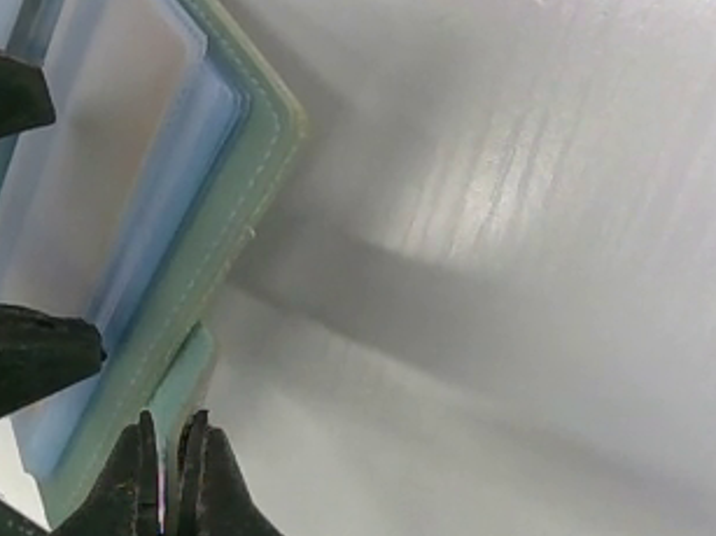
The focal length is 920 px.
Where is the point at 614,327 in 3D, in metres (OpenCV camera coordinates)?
(0.044, 0.011, 0.166)

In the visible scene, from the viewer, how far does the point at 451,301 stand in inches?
6.97

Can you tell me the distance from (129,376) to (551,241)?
0.254 ft

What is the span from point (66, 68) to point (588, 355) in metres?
0.117

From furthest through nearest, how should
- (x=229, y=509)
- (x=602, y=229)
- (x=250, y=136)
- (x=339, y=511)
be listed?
(x=339, y=511), (x=602, y=229), (x=250, y=136), (x=229, y=509)

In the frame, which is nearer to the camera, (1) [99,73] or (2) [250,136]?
(2) [250,136]

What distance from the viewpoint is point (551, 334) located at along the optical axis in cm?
17.1

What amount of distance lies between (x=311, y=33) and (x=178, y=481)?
96 mm

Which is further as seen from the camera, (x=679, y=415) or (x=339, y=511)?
(x=339, y=511)

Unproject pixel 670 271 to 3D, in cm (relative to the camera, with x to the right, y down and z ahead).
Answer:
(5.1, 0.1, 16.0)

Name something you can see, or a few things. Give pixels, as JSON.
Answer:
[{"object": "card holder", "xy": [169, 92]}]

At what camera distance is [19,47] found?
19.2 cm

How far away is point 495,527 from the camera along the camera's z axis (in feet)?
0.602

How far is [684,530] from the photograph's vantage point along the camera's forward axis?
0.554ft

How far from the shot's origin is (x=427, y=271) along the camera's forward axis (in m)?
0.178

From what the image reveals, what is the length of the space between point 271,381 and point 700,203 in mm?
90

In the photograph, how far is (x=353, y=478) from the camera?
0.638ft

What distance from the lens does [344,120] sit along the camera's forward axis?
0.582 feet
